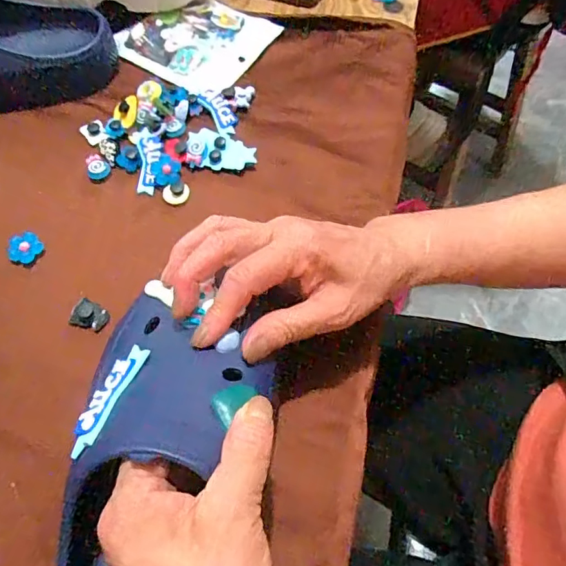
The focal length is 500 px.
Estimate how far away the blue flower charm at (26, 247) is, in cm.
37.5
